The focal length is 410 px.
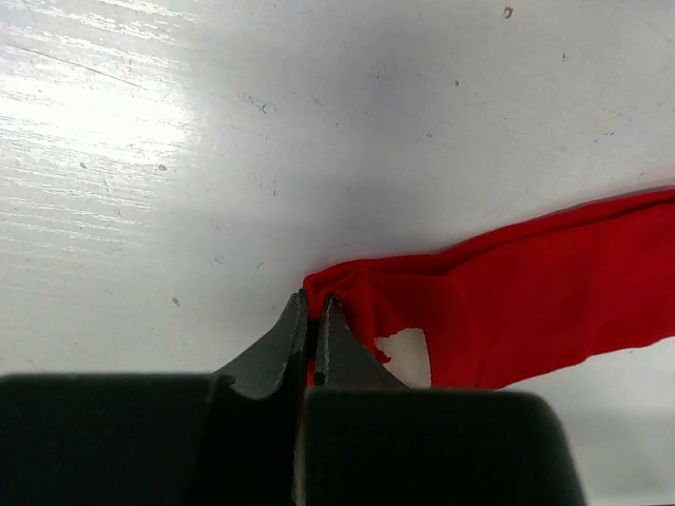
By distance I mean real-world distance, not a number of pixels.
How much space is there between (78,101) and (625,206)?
19.2 cm

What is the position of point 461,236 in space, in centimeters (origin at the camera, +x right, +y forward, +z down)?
(4.8, 15.8, -0.7)

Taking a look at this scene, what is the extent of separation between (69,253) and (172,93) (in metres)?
0.065

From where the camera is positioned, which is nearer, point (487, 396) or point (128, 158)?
point (487, 396)

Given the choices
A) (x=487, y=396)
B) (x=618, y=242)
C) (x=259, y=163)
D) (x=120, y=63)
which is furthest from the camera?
(x=618, y=242)

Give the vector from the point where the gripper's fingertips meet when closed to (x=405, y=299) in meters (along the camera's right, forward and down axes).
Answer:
(0.033, 0.014, 0.000)

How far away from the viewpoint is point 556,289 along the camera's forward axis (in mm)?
173

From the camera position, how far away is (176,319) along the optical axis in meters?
0.156

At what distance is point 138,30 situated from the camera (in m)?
0.106

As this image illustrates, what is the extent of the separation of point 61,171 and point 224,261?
5.6 centimetres

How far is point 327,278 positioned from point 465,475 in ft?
0.411

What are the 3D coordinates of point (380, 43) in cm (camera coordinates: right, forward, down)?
(1.3, 11.7, -6.1)

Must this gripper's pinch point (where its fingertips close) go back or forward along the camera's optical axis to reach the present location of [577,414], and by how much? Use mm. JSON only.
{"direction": "forward", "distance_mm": 92}

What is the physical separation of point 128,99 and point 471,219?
120mm

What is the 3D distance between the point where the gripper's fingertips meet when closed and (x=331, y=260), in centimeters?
1.7

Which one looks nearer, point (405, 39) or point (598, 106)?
point (405, 39)

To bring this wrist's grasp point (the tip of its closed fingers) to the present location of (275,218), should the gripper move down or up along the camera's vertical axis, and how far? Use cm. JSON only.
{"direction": "up", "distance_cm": 3.0}

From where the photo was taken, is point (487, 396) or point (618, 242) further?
point (618, 242)

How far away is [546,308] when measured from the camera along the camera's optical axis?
17.7cm

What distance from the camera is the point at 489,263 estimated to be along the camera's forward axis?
6.34 inches

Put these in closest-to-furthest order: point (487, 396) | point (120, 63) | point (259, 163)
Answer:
point (487, 396) < point (120, 63) < point (259, 163)

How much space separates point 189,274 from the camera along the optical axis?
0.482ft

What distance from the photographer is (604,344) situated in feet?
0.642

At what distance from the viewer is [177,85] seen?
114mm

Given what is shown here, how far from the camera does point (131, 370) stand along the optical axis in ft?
0.545

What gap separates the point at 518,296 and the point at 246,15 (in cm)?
14.3

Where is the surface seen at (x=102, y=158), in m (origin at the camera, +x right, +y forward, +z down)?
(-0.069, 0.121, -0.029)
